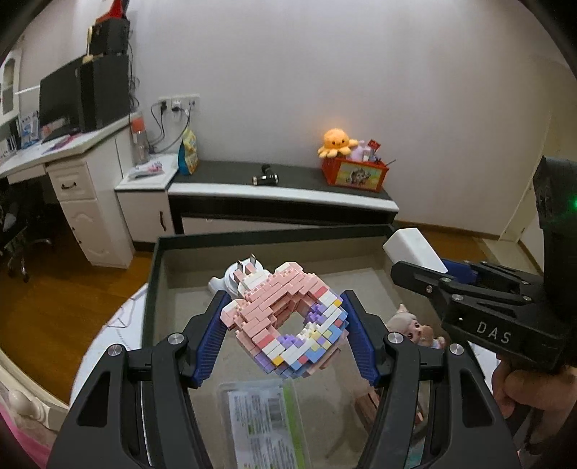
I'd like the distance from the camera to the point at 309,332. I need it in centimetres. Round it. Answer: ~9cm.
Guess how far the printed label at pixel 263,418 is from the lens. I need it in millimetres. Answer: ~114mm.
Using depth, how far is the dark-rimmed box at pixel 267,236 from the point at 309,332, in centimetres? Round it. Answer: ~15cm.
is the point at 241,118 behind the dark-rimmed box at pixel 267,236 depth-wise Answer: Yes.
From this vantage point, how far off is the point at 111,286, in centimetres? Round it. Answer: ~91cm.
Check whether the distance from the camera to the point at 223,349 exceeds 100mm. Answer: Yes.
